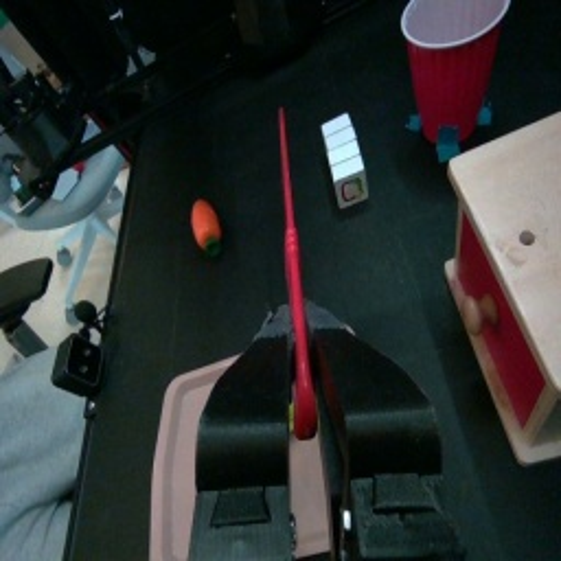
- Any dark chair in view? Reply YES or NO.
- YES
